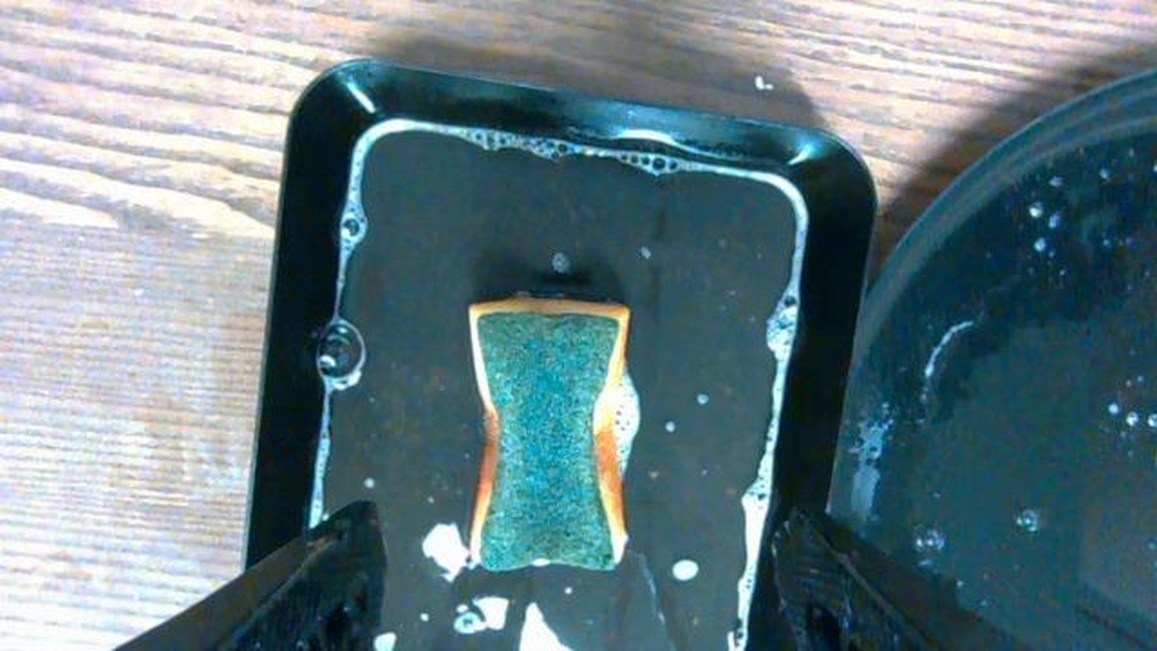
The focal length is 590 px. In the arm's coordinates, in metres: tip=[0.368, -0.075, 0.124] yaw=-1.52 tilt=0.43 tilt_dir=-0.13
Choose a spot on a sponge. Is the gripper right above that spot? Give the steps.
Sponge: at (548, 344)
Where the gripper would land: (556, 421)
Error right in the image ≈ -0.003 m
Error up in the image ≈ 0.025 m
Image right, in the arm's axes = (cos(yaw), sin(yaw)) = (cos(-1.52), sin(-1.52)) = (0.051, -0.999)
Image up, in the arm's axes = (-sin(yaw), cos(yaw)) = (0.999, 0.051)
Move = error right × image right + error up × image up = -0.003 × (0.051, -0.999) + 0.025 × (0.999, 0.051) = (0.025, 0.004) m
New position = tip + move = (0.368, -0.075) + (0.025, 0.004) = (0.393, -0.071) m
Distance to move = √(0.025² + 0.004²) = 0.025 m
Lined up (within 0.02 m)? 0.025 ≥ 0.02, so no
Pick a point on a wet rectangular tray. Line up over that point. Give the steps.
Wet rectangular tray: at (479, 190)
Where the gripper would land: (556, 421)
Error right in the image ≈ -0.027 m
Error up in the image ≈ 0.079 m
Image right, in the arm's axes = (cos(yaw), sin(yaw)) = (cos(-1.52), sin(-1.52)) = (0.051, -0.999)
Image up, in the arm's axes = (-sin(yaw), cos(yaw)) = (0.999, 0.051)
Move = error right × image right + error up × image up = -0.027 × (0.051, -0.999) + 0.079 × (0.999, 0.051) = (0.078, 0.031) m
New position = tip + move = (0.368, -0.075) + (0.078, 0.031) = (0.446, -0.044) m
Distance to move = √(0.078² + 0.031²) = 0.084 m
Lined up to begin with (within 0.02 m)? 0.084 ≥ 0.02, so no
